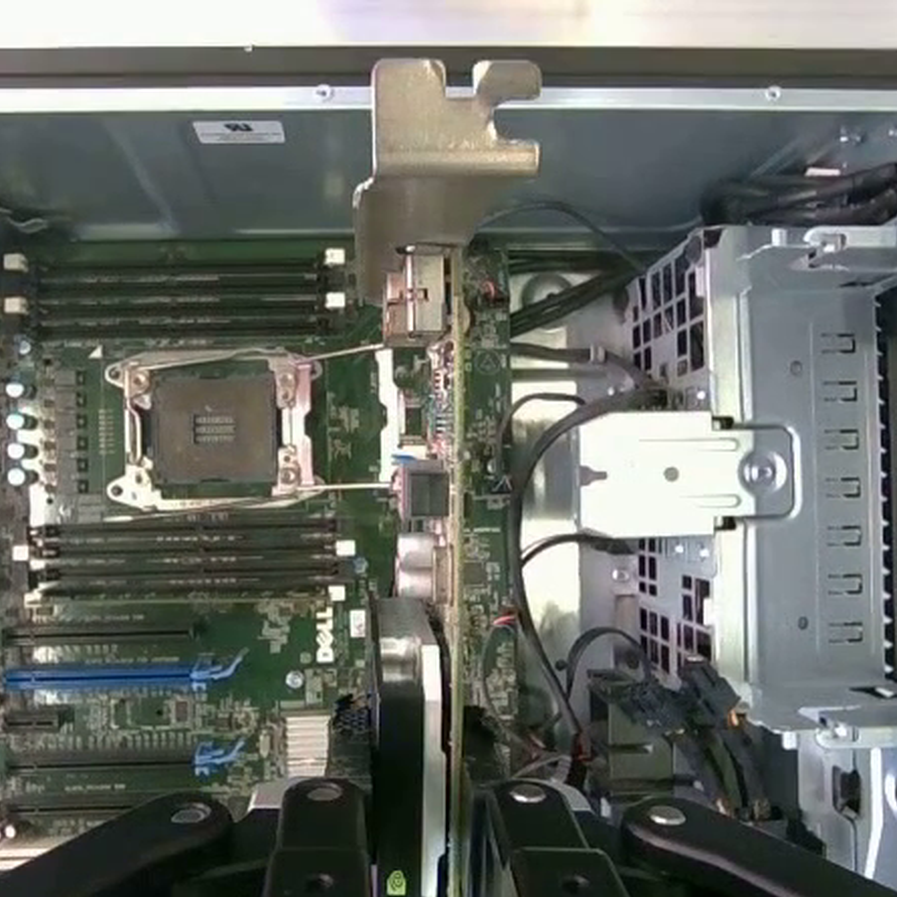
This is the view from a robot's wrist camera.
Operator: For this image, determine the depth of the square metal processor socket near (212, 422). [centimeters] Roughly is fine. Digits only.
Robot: 38
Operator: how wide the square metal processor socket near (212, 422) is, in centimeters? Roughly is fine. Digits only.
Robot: 6
